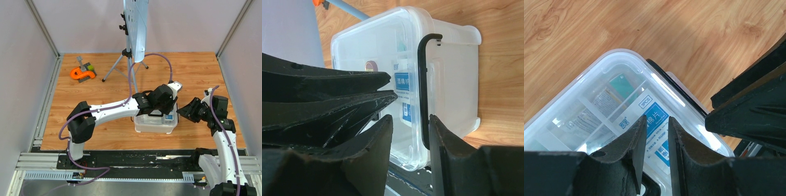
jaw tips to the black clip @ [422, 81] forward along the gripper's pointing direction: 2.6 centimetres.
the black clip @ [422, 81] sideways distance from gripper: Right: 1.2 centimetres.
